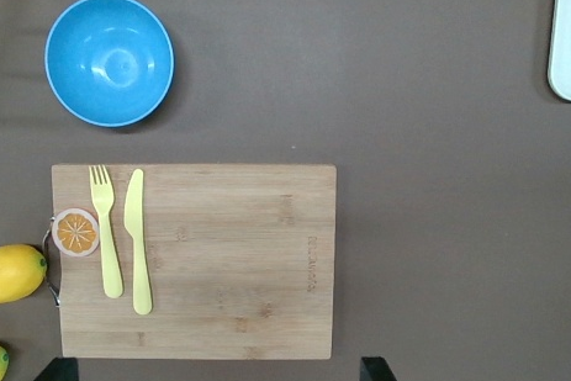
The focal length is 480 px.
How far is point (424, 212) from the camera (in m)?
0.568
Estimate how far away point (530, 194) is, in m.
0.565
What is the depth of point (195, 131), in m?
0.556
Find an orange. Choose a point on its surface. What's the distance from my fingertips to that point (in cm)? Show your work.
Where the fingertips would meet: pixel (220, 368), depth: about 16.4 cm
Orange: pixel (75, 228), depth: about 55.5 cm
Forward = object depth - fingertip depth = 55.5 - 16.4 = 39.1 cm
Right of the fingertips: about -19.3 cm
Down from the fingertips: about -1.5 cm
Distance = sqrt(forward^2 + right^2 + down^2) = sqrt(39.1^2 + (-19.3)^2 + (-1.5)^2) = 43.6 cm
